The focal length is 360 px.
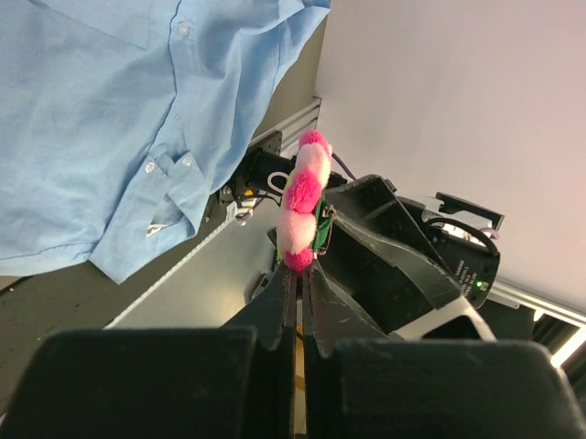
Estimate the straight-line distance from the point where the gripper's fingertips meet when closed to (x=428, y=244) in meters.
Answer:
0.129

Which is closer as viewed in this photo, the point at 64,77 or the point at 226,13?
the point at 64,77

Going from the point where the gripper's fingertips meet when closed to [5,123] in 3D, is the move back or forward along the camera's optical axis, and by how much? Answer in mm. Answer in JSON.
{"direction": "forward", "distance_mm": 68}

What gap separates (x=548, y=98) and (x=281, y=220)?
70.5 centimetres

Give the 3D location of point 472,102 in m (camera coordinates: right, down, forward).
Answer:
(0.334, -0.224, 0.676)

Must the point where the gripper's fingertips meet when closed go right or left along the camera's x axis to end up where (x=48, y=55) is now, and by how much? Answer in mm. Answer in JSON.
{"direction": "left", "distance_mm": 159}

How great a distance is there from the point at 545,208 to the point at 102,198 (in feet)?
2.593

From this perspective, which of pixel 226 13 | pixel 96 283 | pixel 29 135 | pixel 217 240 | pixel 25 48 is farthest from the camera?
pixel 217 240

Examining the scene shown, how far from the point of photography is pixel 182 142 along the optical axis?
0.384 metres

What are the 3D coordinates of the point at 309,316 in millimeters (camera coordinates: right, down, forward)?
(3, 23, 86)

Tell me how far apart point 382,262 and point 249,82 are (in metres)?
0.299

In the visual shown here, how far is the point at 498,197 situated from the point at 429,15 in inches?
15.20

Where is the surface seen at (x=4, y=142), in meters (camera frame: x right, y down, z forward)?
(-0.184, -0.049, 0.222)

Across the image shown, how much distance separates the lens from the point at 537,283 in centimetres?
81.0

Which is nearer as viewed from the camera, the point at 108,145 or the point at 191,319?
the point at 108,145

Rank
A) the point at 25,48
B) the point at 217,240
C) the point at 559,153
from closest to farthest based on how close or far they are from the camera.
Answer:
the point at 25,48 → the point at 217,240 → the point at 559,153

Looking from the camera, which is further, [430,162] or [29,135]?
[430,162]

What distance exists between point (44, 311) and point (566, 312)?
967 millimetres

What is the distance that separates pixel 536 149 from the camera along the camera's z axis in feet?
2.208

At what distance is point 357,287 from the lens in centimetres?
25.7

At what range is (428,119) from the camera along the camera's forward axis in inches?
28.54

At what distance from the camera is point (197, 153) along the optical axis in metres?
0.413

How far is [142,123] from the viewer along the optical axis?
0.312m

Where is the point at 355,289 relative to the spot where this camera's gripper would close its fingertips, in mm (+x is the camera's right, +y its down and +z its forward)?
(40, 30, 105)

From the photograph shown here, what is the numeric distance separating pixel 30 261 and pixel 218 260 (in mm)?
355

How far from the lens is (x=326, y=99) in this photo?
793 mm

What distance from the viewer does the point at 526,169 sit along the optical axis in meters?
0.698
